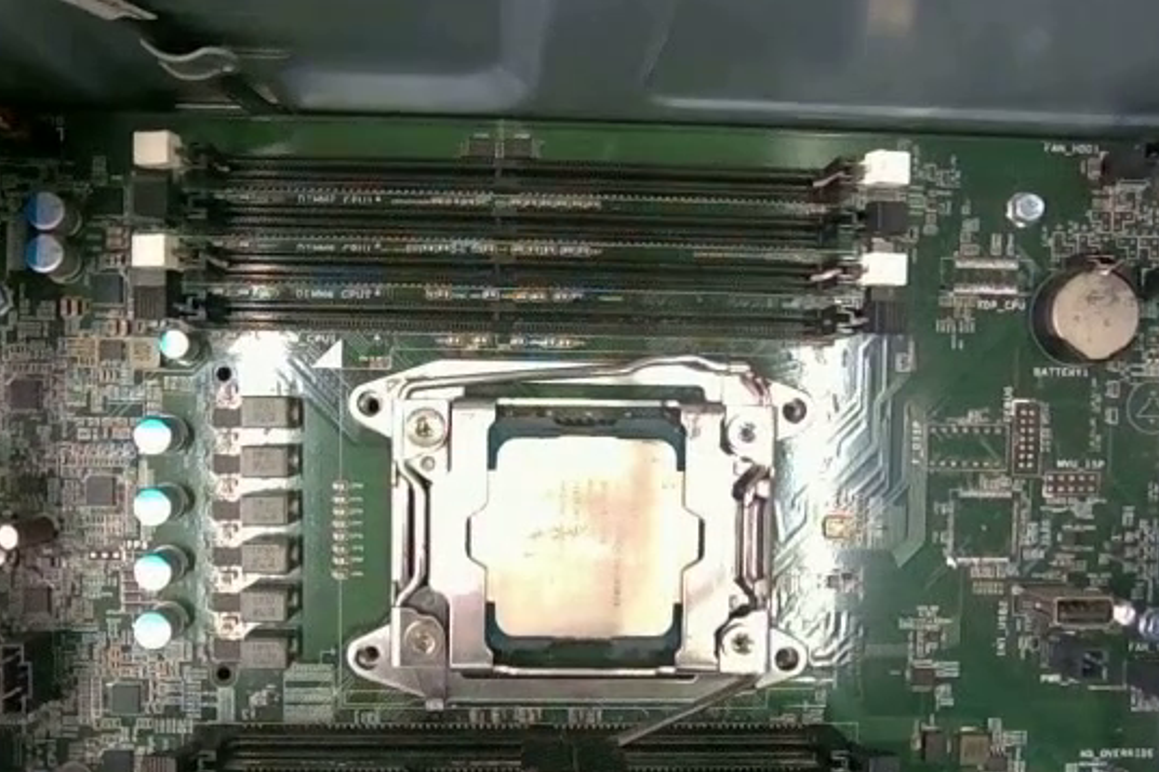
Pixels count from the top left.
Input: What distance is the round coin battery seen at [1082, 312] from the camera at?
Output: 189 mm
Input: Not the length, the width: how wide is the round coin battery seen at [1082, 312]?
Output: 24 mm
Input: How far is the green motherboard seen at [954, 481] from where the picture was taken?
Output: 196 mm
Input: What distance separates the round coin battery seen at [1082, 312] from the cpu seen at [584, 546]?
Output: 123 mm
